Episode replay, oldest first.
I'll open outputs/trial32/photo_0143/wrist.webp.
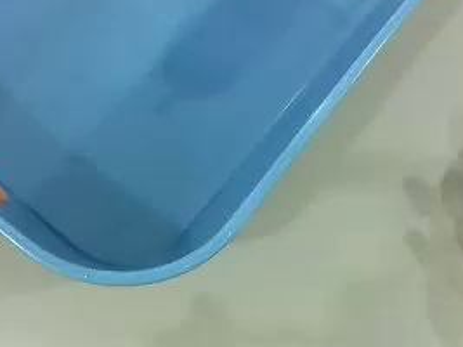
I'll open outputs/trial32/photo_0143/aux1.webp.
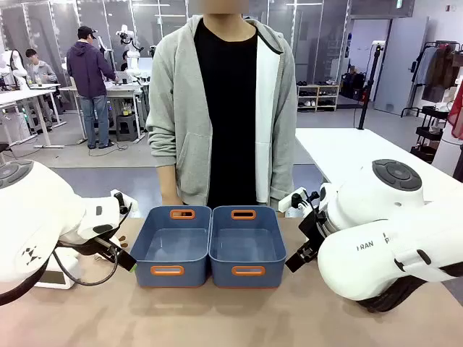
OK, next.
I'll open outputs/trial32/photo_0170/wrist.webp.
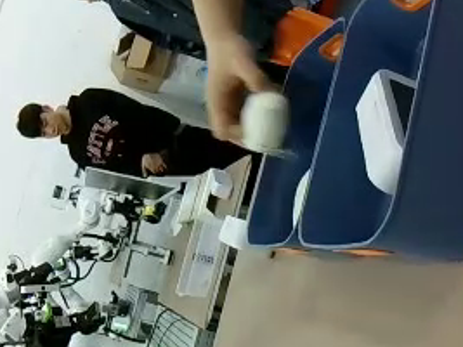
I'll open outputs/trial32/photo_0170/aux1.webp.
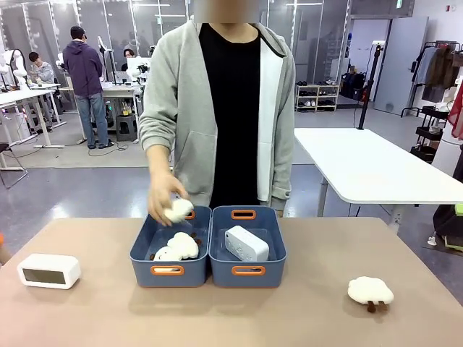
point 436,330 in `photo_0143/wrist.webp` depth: 26.4 centimetres.
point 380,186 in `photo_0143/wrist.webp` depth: 27.4 centimetres.
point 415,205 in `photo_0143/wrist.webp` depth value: 27.5 centimetres.
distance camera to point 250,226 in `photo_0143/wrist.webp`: 26.0 centimetres.
